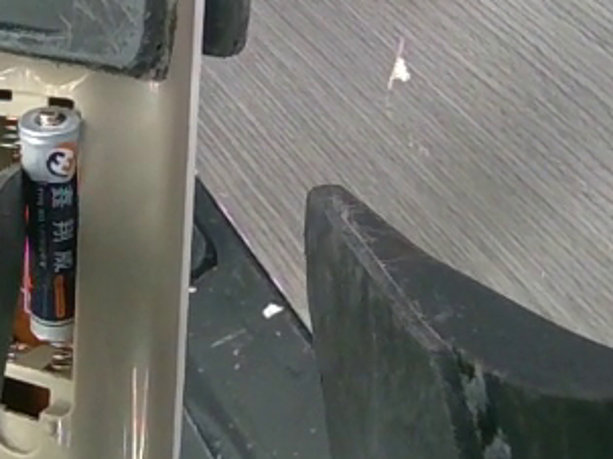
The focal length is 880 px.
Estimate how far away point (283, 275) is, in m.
0.371
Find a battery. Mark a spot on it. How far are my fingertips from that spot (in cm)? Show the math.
Where the fingertips would meet: pixel (161, 200), depth ≈ 14.9 cm
Battery: pixel (51, 126), depth ≈ 14.6 cm
Ahead = object depth − fingertip depth = 14.6 − 14.9 = -0.3 cm
Right of the fingertips ≈ -1.8 cm
Down from the fingertips ≈ -1.2 cm
Distance = √(ahead² + right² + down²) = √((-0.3)² + (-1.8)² + (-1.2)²) = 2.2 cm
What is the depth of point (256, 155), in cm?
40.0
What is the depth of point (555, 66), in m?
0.347
